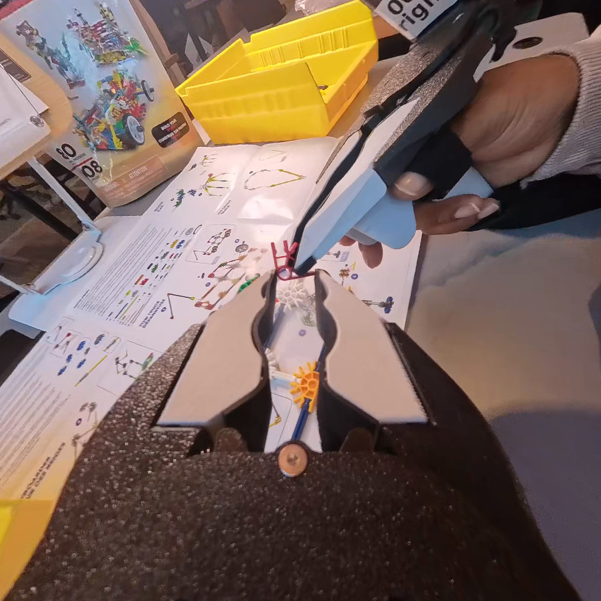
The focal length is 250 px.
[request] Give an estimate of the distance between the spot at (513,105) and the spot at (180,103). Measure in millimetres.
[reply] 528 millimeters
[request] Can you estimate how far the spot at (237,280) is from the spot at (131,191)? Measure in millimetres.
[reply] 363 millimeters
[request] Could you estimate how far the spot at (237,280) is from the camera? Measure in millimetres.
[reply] 289 millimeters
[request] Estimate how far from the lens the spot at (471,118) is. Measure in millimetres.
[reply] 131 millimeters
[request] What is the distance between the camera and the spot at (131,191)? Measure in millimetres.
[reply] 480 millimeters
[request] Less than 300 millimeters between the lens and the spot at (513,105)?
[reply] yes
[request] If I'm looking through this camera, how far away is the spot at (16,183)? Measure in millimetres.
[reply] 2109 millimeters
